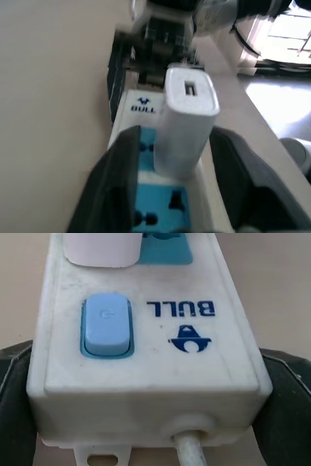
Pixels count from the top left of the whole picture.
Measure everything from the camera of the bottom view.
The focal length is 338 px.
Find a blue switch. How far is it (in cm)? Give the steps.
Pixel: (106, 325)
Edges: (81, 325), (132, 325)
Apparent span = 132 - 81 = 51 px
Actual span ≈ 1.2 cm
Distance = focal length · actual span / apparent span = 338 · 1.2 / 51 = 8.0 cm
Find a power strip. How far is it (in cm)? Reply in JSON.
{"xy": [144, 374], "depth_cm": 7.5}
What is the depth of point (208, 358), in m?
0.08
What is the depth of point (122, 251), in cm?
9.5
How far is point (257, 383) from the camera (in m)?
0.07
